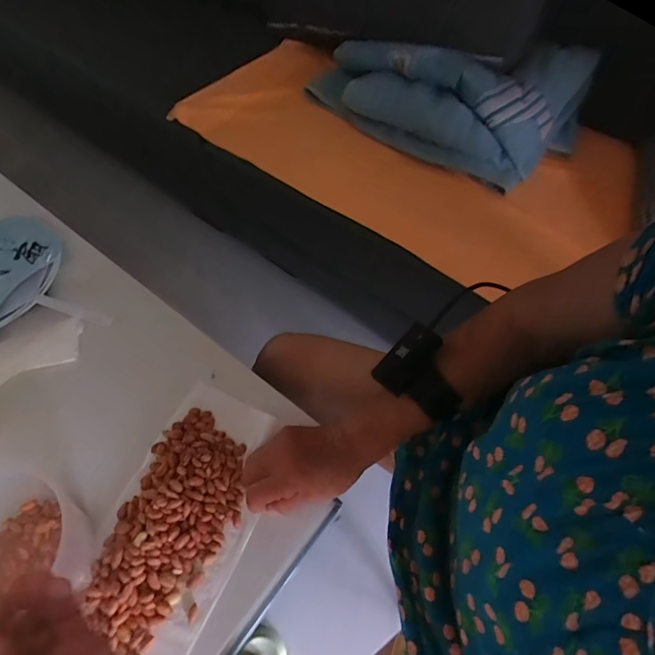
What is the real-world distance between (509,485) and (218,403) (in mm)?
317

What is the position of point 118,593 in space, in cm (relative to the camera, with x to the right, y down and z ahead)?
(-18.9, 24.1, 37.6)

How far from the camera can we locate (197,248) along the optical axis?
3.913 feet

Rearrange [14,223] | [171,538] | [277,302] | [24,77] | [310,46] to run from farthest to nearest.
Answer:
[24,77] > [277,302] > [310,46] > [14,223] > [171,538]

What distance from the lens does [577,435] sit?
245 millimetres

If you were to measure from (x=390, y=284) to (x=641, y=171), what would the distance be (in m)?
0.554

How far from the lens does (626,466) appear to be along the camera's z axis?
0.214m

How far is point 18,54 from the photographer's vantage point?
1331 millimetres

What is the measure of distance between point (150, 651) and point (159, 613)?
28 millimetres

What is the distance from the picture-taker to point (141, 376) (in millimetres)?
498

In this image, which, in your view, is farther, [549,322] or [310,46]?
[310,46]

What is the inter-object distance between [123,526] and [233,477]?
0.113m

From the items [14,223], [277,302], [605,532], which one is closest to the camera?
[605,532]

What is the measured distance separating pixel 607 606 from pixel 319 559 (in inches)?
27.56

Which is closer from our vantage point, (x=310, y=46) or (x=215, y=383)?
(x=215, y=383)

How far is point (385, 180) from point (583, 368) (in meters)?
0.669

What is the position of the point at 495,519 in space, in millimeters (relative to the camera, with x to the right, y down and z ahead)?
(121, 138, 299)

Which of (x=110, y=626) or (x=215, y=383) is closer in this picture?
(x=110, y=626)

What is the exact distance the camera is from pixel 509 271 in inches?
34.31

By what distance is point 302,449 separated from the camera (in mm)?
402

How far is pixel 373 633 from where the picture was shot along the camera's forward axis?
0.789 m

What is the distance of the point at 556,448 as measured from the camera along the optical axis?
25.6cm

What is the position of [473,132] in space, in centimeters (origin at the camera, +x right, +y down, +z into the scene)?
(27.9, -37.2, 79.4)
